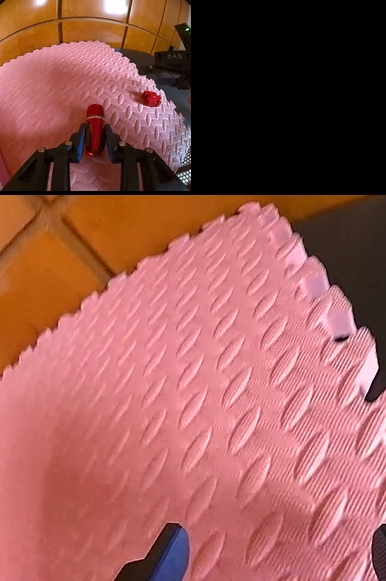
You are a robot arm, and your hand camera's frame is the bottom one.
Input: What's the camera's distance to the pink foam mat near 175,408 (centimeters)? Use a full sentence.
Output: Seen from the camera, the pink foam mat near 175,408 lies at a depth of 23.0 centimeters.
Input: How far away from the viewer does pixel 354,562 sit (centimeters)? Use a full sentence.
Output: From the lens, pixel 354,562 is about 11.9 centimeters away.
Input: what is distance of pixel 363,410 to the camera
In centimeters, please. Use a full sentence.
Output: In this image, the depth of pixel 363,410 is roughly 15.6 centimeters.
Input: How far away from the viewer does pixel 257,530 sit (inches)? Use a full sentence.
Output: The camera sees pixel 257,530 at a depth of 6.0 inches.
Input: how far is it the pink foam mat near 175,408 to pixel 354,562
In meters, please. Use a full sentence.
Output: The vector from the pink foam mat near 175,408 to pixel 354,562 has a length of 0.147 meters.
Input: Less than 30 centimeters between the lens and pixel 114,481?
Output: yes
